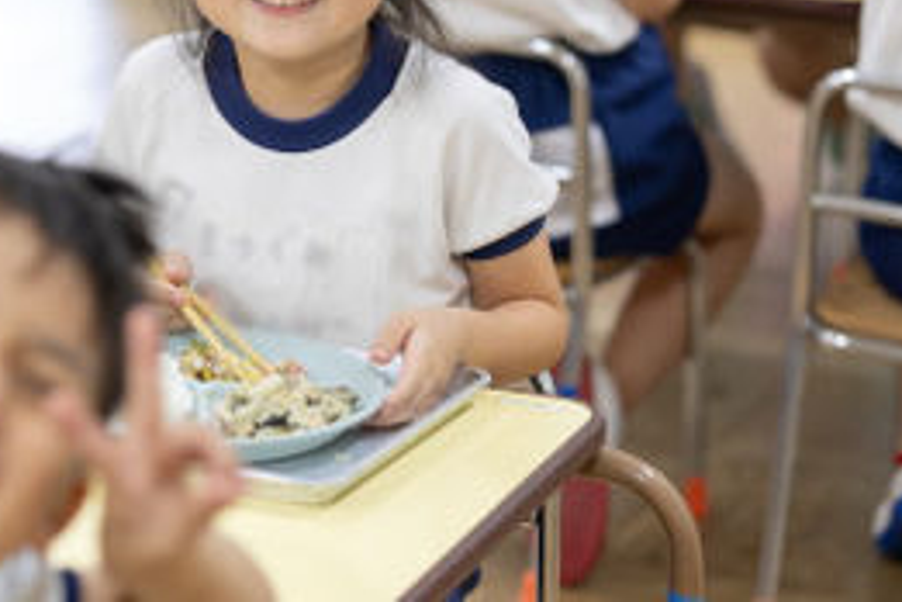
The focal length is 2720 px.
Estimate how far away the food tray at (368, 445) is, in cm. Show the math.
Endpoints: (250, 489), (488, 387)
Real span ~ 17.3 cm
Apparent span = sqrt((488 - 250)**2 + (489 - 387)**2) = 259 px
Distance = focal length * real span / apparent span = 2720 * 17.3 / 259 = 181.7 cm
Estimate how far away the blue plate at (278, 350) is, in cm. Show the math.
Endpoints: (171, 394), (394, 378)
Real span ~ 15.9 cm
Apparent span = sqrt((394 - 171)**2 + (394 - 378)**2) = 224 px
Distance = focal length * real span / apparent span = 2720 * 15.9 / 224 = 193.1 cm
